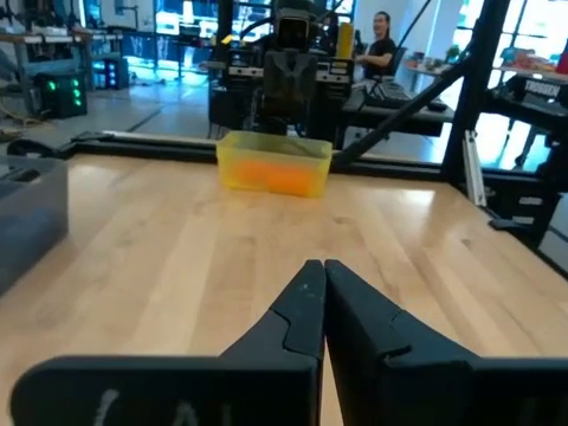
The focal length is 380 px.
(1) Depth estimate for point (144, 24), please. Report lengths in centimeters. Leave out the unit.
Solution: 430.4
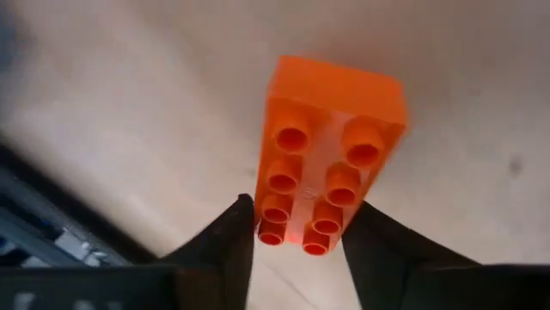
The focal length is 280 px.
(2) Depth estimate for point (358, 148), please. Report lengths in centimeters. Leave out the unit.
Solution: 6.3
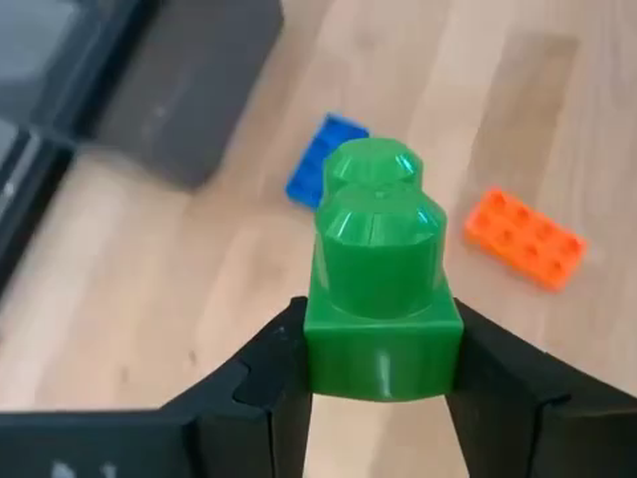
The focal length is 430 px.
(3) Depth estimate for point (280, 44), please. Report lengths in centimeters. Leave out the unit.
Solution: 34.2
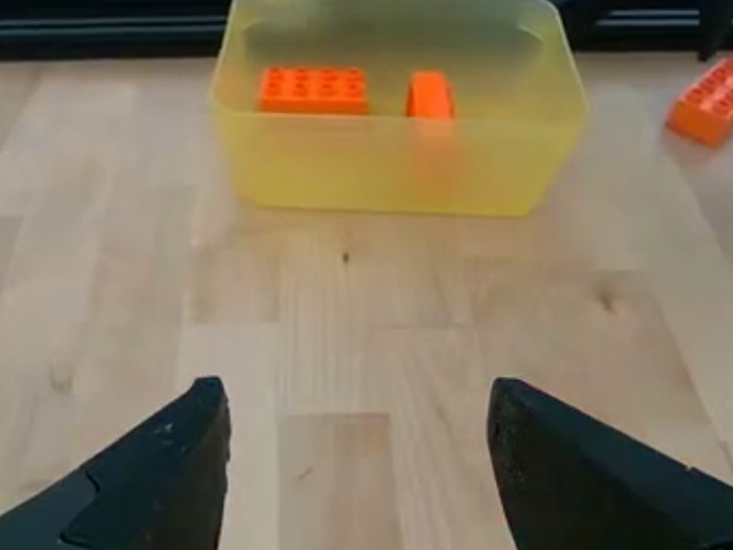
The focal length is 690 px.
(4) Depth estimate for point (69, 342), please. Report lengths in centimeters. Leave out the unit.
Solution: 31.0
